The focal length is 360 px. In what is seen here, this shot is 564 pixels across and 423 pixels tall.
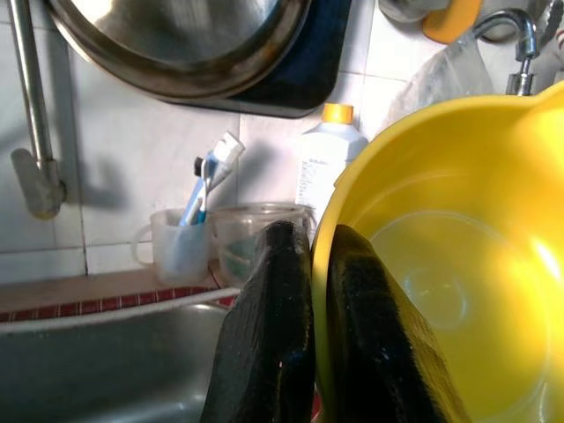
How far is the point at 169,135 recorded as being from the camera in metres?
0.438

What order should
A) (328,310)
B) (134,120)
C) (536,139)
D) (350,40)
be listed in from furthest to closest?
(350,40) → (134,120) → (536,139) → (328,310)

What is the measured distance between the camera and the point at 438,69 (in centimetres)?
49.1

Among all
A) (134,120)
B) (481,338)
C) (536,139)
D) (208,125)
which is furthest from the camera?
(208,125)

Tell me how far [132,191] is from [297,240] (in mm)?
409

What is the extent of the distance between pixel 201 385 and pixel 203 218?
210 mm

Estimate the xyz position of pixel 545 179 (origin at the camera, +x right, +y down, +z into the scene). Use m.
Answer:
(0.090, -0.011, 0.122)

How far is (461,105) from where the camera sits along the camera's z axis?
0.089 m

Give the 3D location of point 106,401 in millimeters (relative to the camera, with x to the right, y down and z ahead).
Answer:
(-207, 221, 401)

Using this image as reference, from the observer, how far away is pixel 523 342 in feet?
0.437

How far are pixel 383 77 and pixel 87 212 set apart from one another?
1.522 ft

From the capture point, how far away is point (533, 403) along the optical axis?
4.94 inches

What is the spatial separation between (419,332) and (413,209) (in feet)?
0.273

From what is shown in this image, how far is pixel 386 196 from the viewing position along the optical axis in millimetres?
129

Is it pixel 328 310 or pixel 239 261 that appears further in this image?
pixel 239 261

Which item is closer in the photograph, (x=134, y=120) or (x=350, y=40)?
(x=134, y=120)

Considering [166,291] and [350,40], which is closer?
[166,291]

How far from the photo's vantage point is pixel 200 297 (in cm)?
41.4

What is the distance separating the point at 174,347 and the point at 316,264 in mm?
400

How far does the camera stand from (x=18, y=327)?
13.51 inches

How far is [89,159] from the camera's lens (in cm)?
40.8

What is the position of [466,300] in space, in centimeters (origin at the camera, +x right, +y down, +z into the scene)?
(7.2, 3.6, 13.9)

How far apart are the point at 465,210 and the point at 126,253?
1.390 ft
